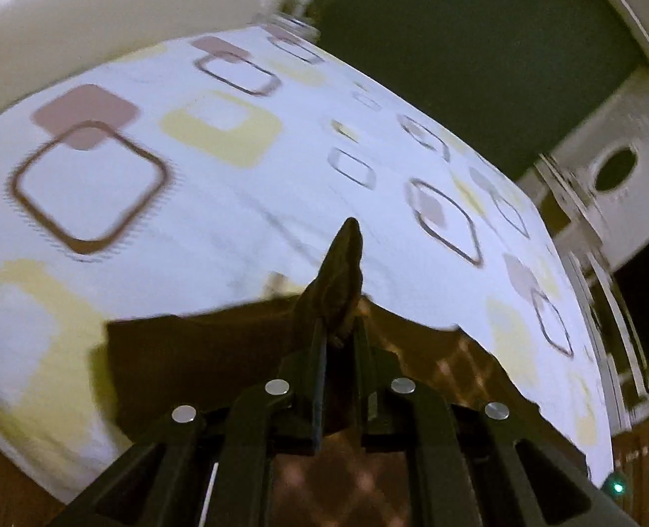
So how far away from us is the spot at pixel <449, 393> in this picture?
It's 0.399m away.
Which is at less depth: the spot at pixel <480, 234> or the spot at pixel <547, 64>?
That's the spot at pixel <480, 234>.
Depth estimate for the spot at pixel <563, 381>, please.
It's about 0.582m away.
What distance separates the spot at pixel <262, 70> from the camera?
Somewhere near 0.764m.
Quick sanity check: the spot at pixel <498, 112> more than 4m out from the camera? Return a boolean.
False
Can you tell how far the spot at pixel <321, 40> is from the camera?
Approximately 2.196m.
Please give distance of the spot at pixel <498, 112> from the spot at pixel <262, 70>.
Around 2.580m, point to point.
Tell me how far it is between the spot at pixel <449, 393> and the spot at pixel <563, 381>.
Straight line: 0.503m.
